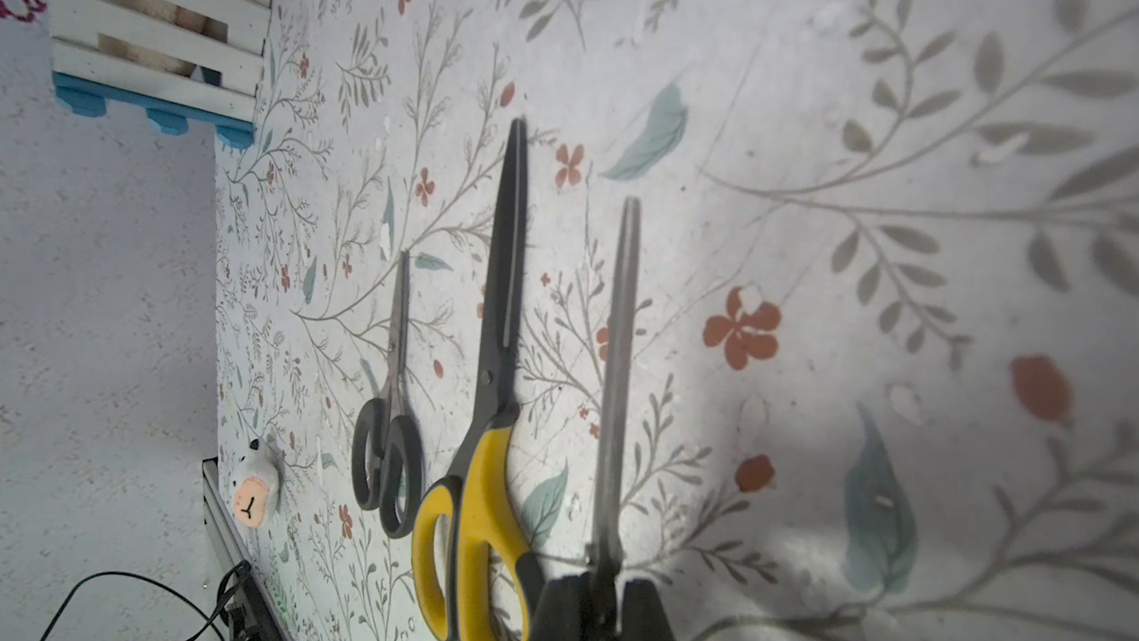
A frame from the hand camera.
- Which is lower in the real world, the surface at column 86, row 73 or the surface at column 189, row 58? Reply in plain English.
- It's the surface at column 189, row 58.
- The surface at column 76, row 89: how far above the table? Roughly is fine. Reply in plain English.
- It's 92 millimeters up.
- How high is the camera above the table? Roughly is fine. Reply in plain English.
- It's 96 millimeters up.
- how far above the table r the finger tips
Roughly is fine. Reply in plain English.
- The drop is 27 millimeters.
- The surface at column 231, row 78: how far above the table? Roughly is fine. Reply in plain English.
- It's 16 millimeters up.
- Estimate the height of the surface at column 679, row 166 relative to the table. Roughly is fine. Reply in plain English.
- It's 0 millimeters up.
